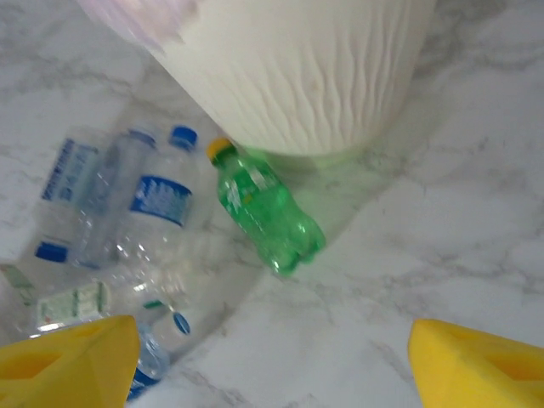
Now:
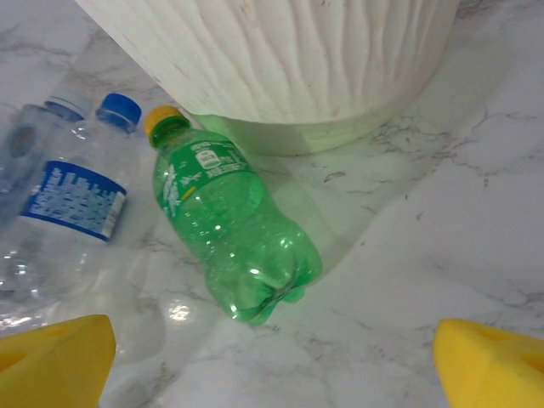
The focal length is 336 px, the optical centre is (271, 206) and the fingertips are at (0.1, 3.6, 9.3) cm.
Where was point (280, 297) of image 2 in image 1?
[301, 260]
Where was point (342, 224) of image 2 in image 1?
[337, 216]
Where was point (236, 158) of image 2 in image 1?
[273, 177]
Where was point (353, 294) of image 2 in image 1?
[343, 258]
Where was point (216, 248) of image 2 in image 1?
[265, 232]
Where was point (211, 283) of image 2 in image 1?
[262, 251]
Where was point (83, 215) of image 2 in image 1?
[171, 210]
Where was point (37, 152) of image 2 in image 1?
[132, 168]
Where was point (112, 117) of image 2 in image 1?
[180, 142]
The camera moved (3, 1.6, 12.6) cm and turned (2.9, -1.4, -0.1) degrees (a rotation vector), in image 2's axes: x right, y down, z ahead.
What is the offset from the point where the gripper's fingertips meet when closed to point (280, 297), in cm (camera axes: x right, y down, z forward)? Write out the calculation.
Same point in image 1: (301, 260)
Lens distortion: small
Without the rotation = (301, 260) rotated by (-2.9, 1.4, 0.1) degrees = (310, 278)
Parallax in x = 310 - 280 = 30 px
Pixels from centre = 310 - 271 = 39 px
Depth = (focal length × move right - pixels from centre × move ahead) / parallax = (336 × 3 - 39 × 12.6) / 30 = (1008 - 491.4) / 30 = 516.6 / 30 = 17.2 cm
Right of the camera = (x - centre x) × depth / focal length = (280 - 271) × 17.2 / 336 = 0.5 cm
Down from the camera = (y - centre y) × depth / focal length = (297 - 206) × 17.2 / 336 = 4.7 cm
From the fingertips = (right, down, depth) - fingertips = (0.5, 4.7, 17.2) - (0.1, 3.6, 9.3) = (0.4, 1.1, 7.9) cm
Is that point where the fingertips would close? no
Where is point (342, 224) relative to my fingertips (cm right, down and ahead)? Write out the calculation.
Same point in image 1: (337, 216)
Lens distortion: small
Without the rotation = (337, 216) rotated by (-2.9, 1.4, 0.1) degrees = (346, 233)
Parallax in y = 233 - 224 = 9 px, too small to triangulate
Estimated depth ≈ 21.5 cm
Right of the camera = (x - centre x) × depth / focal length = (342 - 271) × 21.5 / 336 = 4.5 cm
Down from the camera = (y - centre y) × depth / focal length = (224 - 206) × 21.5 / 336 = 1.2 cm
From the fingertips = (right, down, depth) - fingertips = (4.5, 1.2, 21.5) - (0.1, 3.6, 9.3) = (4.4, -2.4, 12.2) cm
Is that point where the fingertips would close? no
